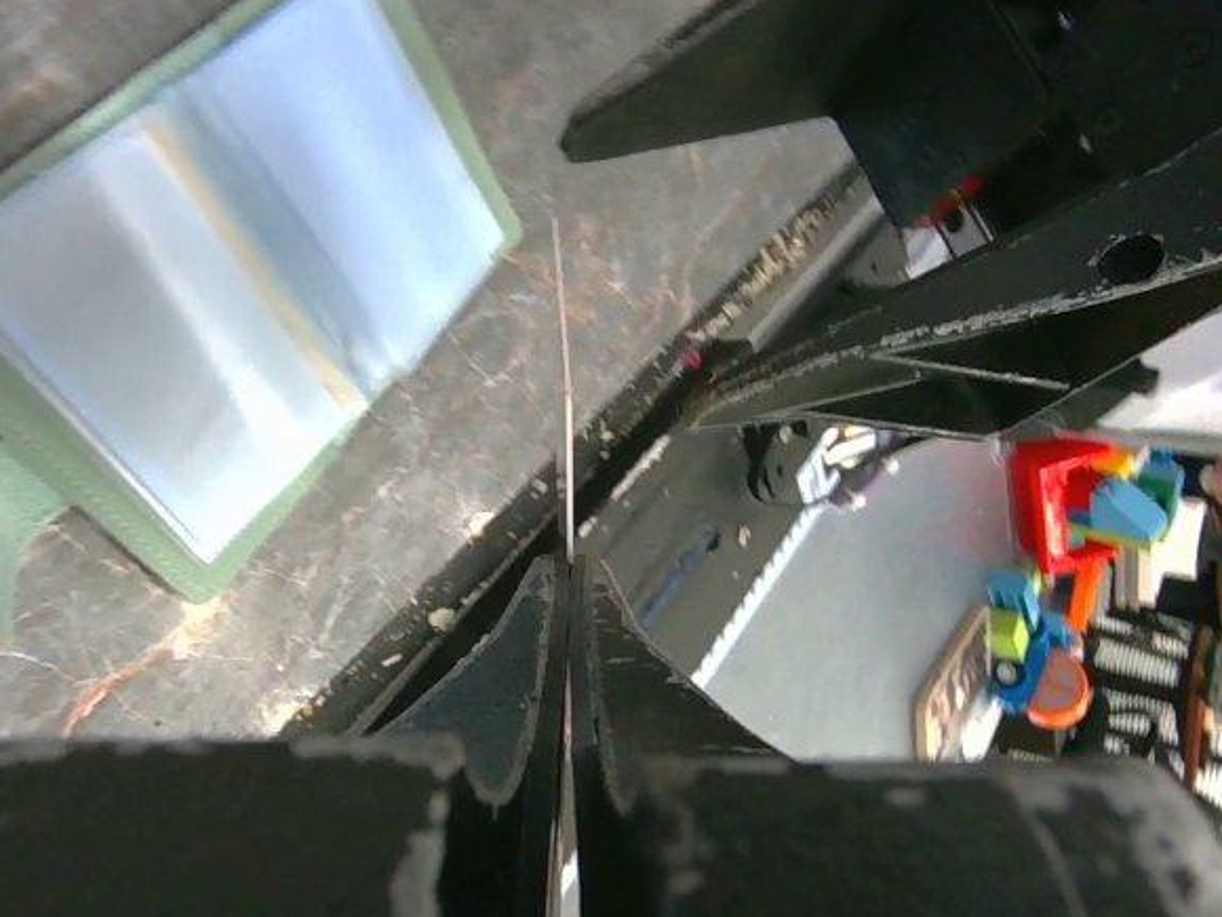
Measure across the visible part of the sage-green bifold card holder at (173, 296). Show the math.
Actual size ≈ 10.4 cm
Edge pixels: (60, 130), (310, 480)
Size in pixels = √((310 − 60)² + (480 − 130)²) = 430 px
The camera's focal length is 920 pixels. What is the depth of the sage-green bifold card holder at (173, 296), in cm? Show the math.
Depth = focal length × actual size / size in pixels = 920 × 10.4 / 430 = 22.3 cm
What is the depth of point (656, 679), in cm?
9.2
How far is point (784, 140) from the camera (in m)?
0.444
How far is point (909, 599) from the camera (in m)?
0.654
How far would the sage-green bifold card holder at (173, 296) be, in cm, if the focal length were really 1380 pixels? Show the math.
Depth = focal length × actual size / size in pixels = 1380 × 10.4 / 430 = 33.4 cm
